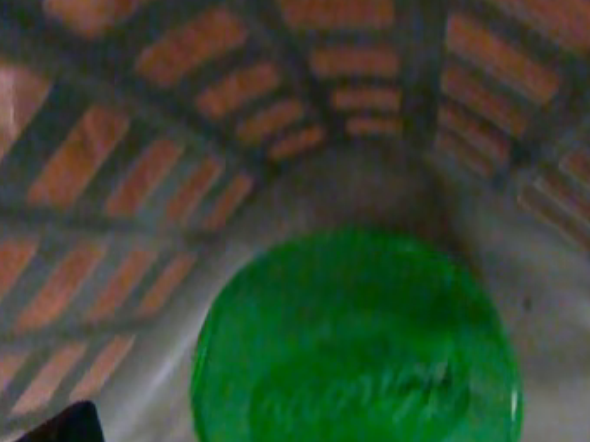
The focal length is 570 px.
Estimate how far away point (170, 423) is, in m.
0.204
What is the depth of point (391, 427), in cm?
9.5
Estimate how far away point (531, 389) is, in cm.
18.4
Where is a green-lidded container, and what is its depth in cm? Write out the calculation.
Location: (358, 385)
Edge pixels: (191, 386), (519, 386)
Span in the image = 519 - 191 = 328 px
Real span ≈ 5.7 cm
Distance = focal length × real span / span in the image = 570 × 5.7 / 328 = 9.9 cm
